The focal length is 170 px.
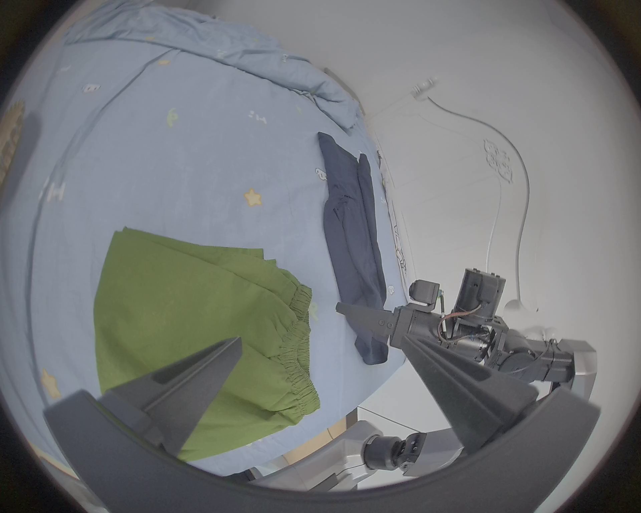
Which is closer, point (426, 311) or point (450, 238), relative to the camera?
point (426, 311)

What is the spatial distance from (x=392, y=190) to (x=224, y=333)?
0.913 m

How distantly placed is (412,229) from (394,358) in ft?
1.793

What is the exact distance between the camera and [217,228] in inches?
9.19

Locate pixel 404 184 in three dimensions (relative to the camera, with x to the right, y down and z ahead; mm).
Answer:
(417, -359, 776)

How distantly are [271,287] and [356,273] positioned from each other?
255mm

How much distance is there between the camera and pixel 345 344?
0.359 m

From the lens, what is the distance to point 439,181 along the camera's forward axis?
642mm

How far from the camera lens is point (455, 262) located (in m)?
0.579

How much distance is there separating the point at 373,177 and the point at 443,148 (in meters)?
0.385

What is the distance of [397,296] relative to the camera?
1.982 feet

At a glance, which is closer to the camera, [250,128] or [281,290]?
[281,290]

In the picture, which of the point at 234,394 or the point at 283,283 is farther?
the point at 283,283

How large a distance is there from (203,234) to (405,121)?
1147 millimetres

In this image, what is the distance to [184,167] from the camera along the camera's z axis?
207 millimetres

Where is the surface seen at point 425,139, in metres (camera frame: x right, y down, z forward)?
(0.536, -0.598, 0.691)

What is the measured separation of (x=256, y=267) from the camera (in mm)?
223

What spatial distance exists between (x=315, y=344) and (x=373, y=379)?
25.2cm

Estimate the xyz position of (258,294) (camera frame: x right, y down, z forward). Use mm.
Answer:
(-81, 49, 217)

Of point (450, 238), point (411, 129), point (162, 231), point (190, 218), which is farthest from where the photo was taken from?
point (411, 129)

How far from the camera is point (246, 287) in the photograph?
210 millimetres

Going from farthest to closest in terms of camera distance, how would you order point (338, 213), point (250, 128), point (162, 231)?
point (338, 213) > point (250, 128) > point (162, 231)

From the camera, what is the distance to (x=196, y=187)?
219mm
